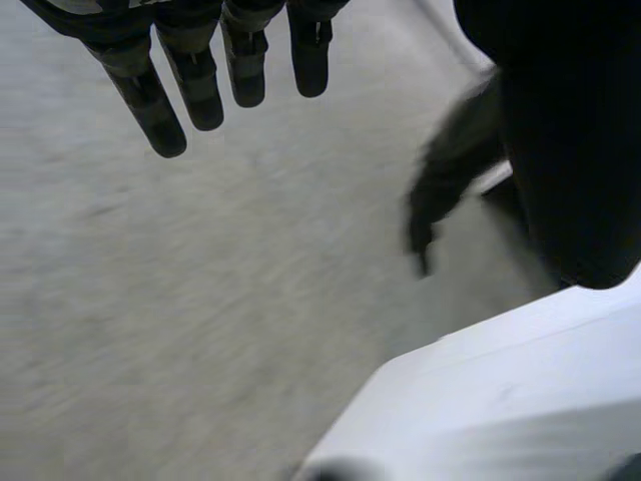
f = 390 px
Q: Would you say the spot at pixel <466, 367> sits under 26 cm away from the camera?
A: nope
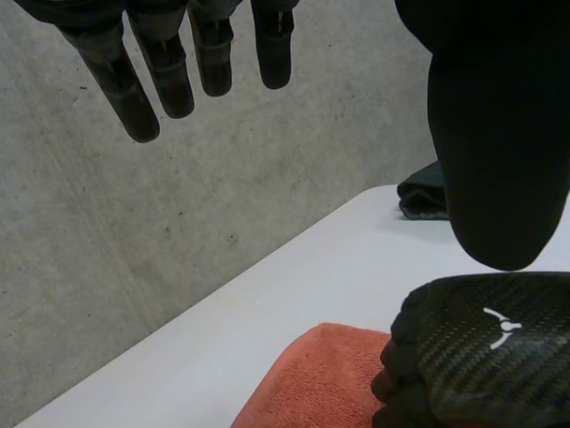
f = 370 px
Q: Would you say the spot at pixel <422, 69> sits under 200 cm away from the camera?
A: yep
